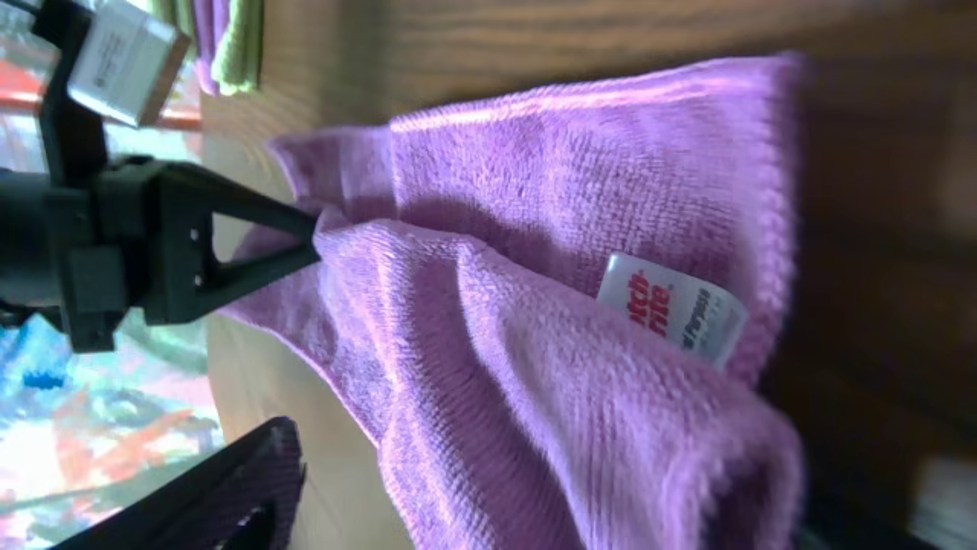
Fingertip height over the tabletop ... 3.5 centimetres
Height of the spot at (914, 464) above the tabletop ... 0.0 centimetres
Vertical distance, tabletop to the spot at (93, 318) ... 10.3 centimetres
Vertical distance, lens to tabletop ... 8.7 centimetres
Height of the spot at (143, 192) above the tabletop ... 8.4 centimetres
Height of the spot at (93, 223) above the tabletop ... 10.0 centimetres
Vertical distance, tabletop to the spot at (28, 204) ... 12.1 centimetres
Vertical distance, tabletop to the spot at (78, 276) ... 10.6 centimetres
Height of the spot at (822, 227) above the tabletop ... 0.0 centimetres
